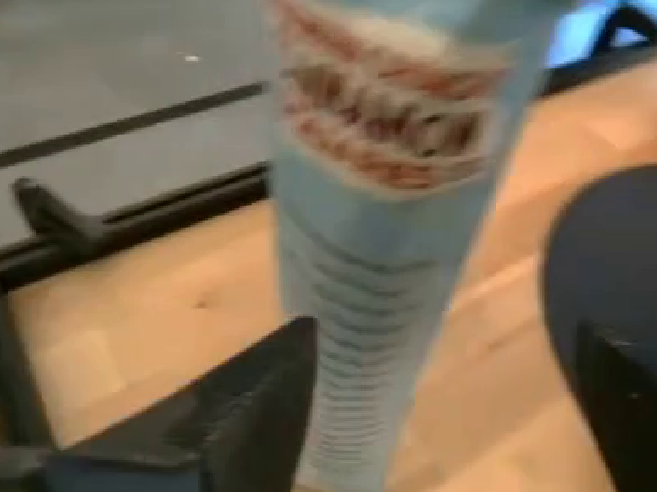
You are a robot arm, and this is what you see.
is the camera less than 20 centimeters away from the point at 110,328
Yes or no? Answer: no
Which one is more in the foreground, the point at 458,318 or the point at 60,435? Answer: point at 60,435
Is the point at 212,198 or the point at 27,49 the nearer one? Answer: point at 212,198
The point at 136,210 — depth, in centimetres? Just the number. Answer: 41.2
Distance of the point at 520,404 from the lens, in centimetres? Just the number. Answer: 32.9
